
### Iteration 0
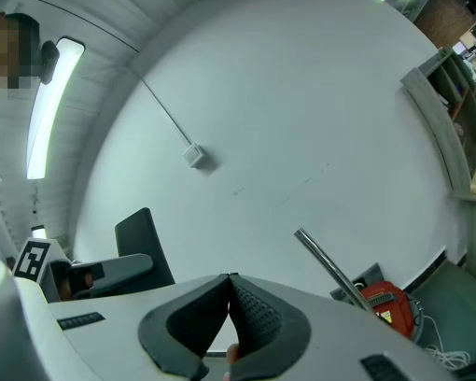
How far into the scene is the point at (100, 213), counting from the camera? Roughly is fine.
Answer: 1011 millimeters
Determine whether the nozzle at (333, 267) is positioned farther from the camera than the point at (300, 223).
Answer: No

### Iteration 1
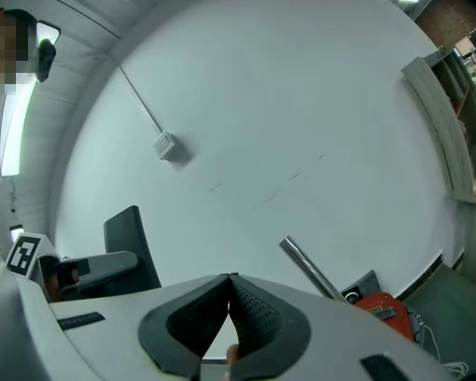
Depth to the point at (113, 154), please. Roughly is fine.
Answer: 636 millimeters
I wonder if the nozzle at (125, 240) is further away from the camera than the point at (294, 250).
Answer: No
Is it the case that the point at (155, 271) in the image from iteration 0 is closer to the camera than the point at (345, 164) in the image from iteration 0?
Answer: Yes
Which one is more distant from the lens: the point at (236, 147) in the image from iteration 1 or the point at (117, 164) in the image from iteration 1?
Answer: The point at (117, 164) in the image from iteration 1

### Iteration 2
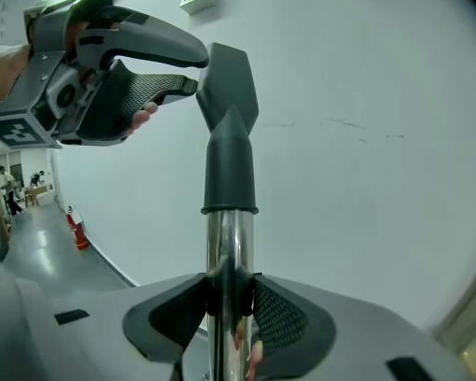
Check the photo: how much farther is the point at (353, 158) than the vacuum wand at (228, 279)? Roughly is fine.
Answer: 132 millimeters
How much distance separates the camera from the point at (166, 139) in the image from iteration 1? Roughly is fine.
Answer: 512 millimeters
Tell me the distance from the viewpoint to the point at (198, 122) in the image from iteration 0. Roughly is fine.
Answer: 680 millimeters

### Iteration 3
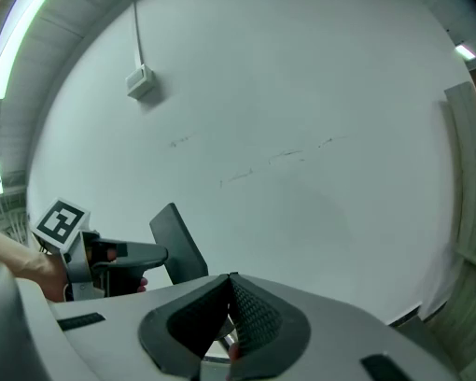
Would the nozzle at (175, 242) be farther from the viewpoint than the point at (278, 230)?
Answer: No
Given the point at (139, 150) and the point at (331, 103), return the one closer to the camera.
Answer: The point at (331, 103)
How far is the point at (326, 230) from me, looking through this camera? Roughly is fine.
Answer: 334 millimeters
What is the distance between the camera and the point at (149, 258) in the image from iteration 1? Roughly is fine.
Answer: 163 millimeters
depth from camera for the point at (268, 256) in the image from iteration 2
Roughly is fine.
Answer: 309 millimeters
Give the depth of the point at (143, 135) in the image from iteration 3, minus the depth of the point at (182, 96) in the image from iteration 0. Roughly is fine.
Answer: -313 millimeters
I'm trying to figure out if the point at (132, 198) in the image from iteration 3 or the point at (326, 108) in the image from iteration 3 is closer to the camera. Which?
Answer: The point at (326, 108) in the image from iteration 3
